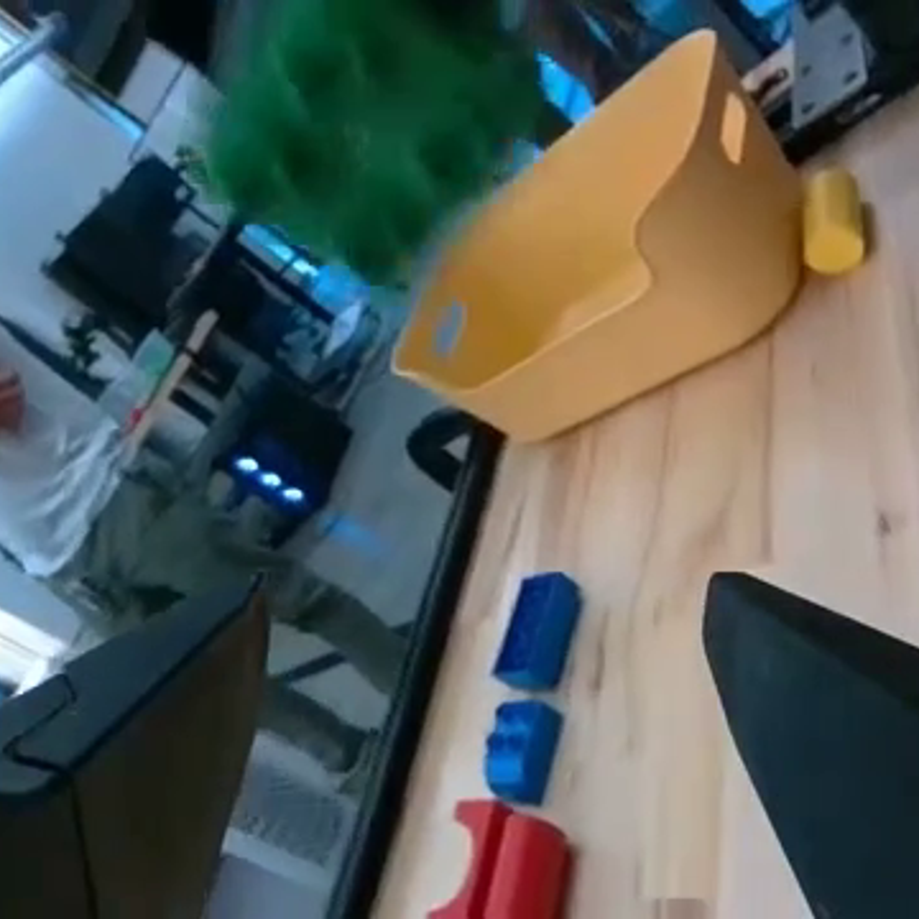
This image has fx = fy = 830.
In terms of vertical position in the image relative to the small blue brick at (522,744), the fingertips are further up.
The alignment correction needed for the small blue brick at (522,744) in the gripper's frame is 0.042 meters to the right and 0.222 meters down.
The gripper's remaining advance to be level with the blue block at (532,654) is 0.293 meters.
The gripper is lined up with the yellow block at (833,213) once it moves 0.218 meters to the right and 0.033 meters up.
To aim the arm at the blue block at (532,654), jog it 0.051 meters to the right and 0.195 meters down.
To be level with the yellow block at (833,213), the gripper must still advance 0.379 meters.
